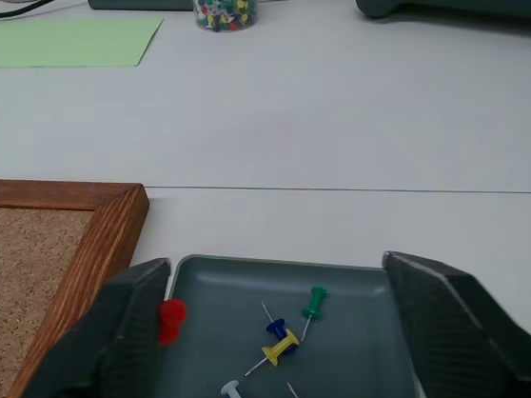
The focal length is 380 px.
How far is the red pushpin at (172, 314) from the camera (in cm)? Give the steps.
Real span ≈ 1.1 cm
Opposite edges: (171, 343), (173, 298)
Apparent span = √((173 − 171)² + (343 − 298)²) = 45 px
Distance from the camera = focal length × real span ÷ apparent span = 380 × 1.1 ÷ 45 = 9.3 cm
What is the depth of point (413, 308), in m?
0.08
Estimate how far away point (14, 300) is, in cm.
15.6
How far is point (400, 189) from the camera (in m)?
0.21
